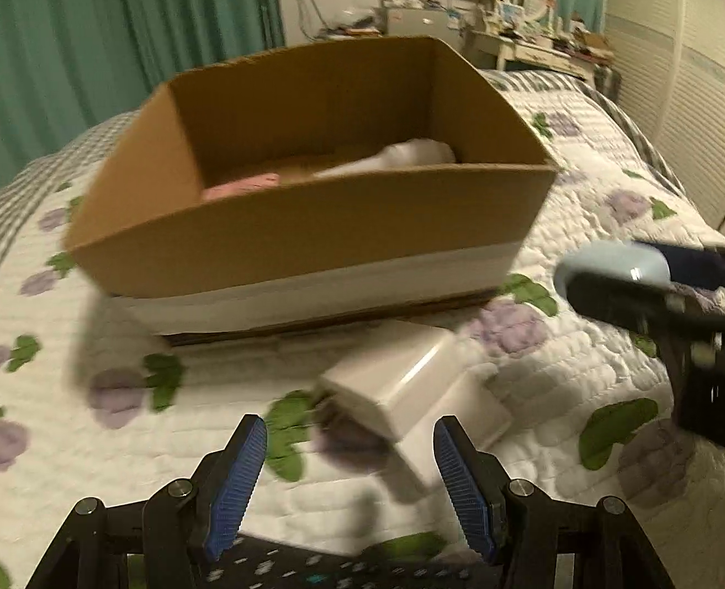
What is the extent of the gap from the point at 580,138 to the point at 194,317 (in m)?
0.45

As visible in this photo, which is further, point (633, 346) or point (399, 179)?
point (633, 346)

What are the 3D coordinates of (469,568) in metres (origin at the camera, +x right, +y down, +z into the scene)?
(0.045, 0.107, 0.097)

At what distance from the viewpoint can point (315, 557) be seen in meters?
0.10

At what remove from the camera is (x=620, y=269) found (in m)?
0.10

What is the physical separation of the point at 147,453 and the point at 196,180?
21.7 centimetres

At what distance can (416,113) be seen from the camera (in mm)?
266

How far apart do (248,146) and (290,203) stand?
0.20 metres

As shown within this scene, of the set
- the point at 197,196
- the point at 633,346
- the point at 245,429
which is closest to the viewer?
the point at 245,429

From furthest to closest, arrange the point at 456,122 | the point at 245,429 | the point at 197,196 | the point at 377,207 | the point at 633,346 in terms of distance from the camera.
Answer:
the point at 197,196
the point at 456,122
the point at 633,346
the point at 377,207
the point at 245,429

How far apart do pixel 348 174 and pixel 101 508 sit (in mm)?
123

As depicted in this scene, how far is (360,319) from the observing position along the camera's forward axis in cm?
19.3

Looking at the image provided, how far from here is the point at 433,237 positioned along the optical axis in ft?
0.45

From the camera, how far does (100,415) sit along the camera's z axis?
0.467ft

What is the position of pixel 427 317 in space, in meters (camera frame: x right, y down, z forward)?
(0.038, 0.013, 0.198)

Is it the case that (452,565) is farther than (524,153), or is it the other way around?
(524,153)

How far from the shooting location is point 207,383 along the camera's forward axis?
17.1cm

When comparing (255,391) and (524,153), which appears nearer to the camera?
(524,153)

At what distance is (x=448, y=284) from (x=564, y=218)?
0.14m

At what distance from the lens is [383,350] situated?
0.16m

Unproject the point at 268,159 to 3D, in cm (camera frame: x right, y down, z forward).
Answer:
(-8.4, -12.5, 28.5)

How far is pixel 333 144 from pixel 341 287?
0.19 metres

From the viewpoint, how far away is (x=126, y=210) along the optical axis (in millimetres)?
156
